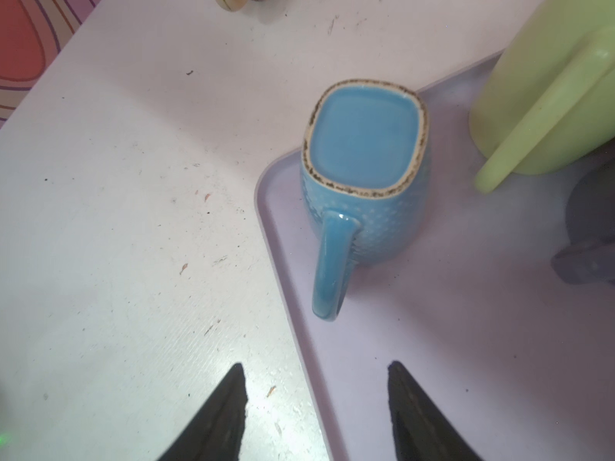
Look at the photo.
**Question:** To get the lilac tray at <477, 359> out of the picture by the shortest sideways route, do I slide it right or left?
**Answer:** right

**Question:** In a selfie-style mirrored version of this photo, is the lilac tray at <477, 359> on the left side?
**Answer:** yes

